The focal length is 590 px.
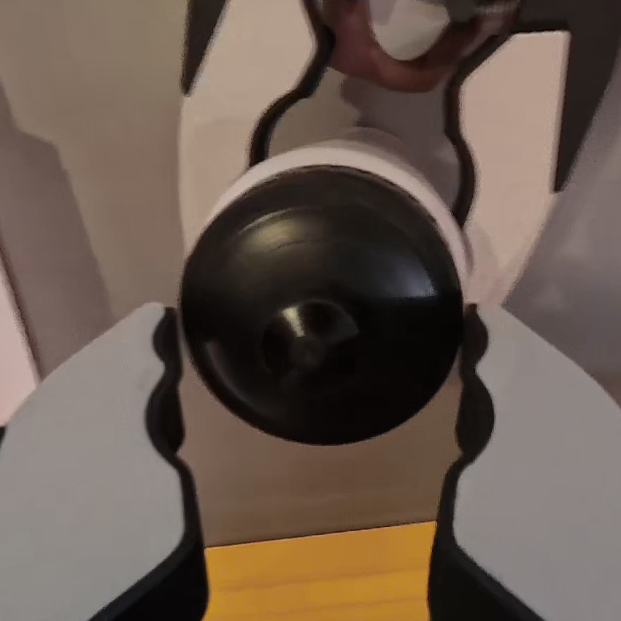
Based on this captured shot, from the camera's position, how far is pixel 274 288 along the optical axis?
0.123 meters

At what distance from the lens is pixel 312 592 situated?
0.338 metres

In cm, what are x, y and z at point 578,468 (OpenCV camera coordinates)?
(3.8, 2.2, 8.0)

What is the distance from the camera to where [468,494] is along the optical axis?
7.6 centimetres

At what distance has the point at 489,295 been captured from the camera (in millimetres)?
176

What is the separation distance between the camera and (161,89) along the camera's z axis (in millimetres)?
319

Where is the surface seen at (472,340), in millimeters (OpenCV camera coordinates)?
(31, 6, 112)

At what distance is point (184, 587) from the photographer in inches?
2.75

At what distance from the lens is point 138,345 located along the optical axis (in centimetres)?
10.8

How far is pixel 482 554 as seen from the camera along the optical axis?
0.223 feet

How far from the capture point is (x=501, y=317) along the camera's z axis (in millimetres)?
115
